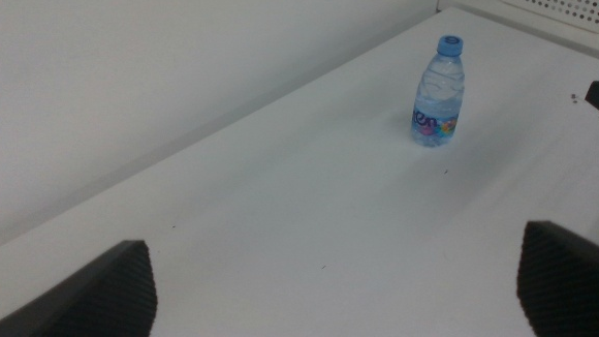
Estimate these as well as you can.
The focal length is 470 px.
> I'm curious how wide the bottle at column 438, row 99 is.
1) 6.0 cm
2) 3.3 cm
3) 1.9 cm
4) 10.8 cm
1)
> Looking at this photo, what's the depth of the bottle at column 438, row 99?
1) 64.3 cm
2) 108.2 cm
1)
